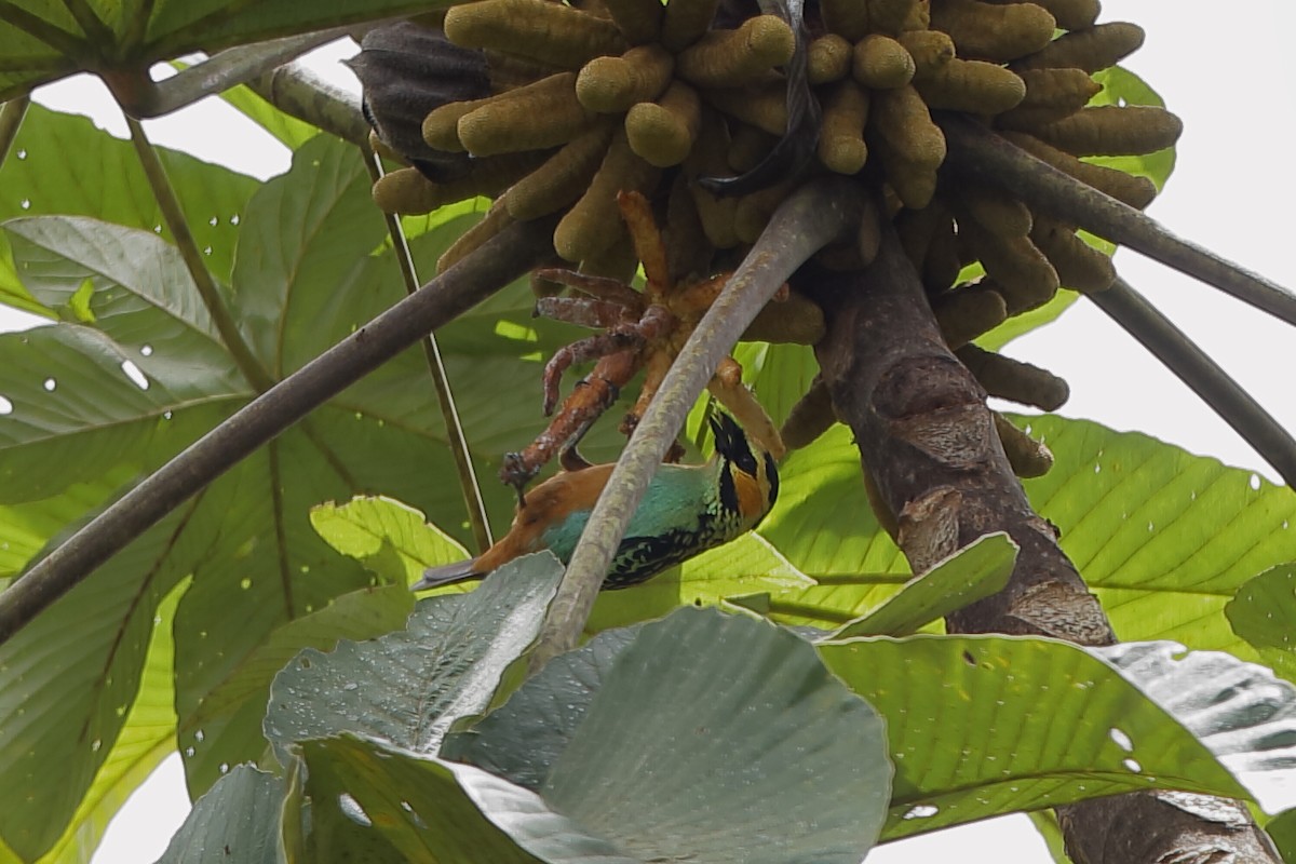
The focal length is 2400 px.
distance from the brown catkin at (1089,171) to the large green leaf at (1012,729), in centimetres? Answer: 32.7 centimetres.
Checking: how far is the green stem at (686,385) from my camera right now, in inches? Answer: 30.4 inches.
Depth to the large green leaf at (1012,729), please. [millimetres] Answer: 690 millimetres.
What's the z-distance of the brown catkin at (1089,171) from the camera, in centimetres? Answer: 94.8 centimetres.
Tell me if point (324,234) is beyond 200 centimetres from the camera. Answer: No.
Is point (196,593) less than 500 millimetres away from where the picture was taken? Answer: No.
